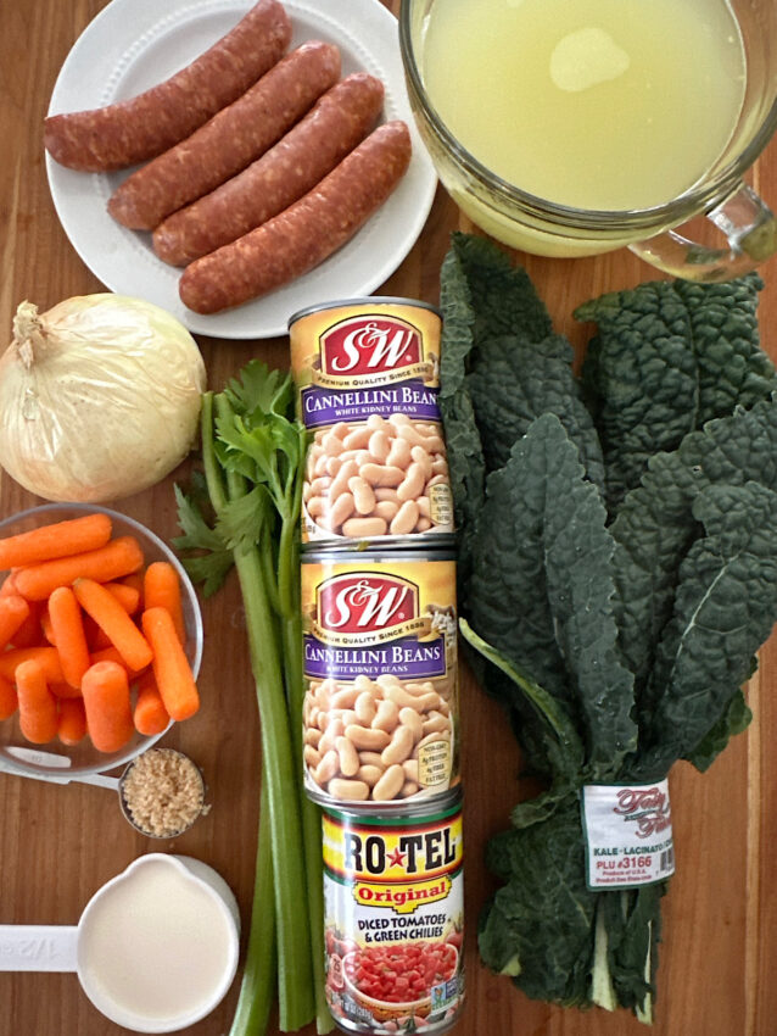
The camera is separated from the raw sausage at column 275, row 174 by 67 cm.
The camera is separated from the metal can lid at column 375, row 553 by 59 cm.
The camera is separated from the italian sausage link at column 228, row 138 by 67 cm.
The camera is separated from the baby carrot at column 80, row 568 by 64 cm.
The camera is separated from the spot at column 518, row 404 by 64 cm.
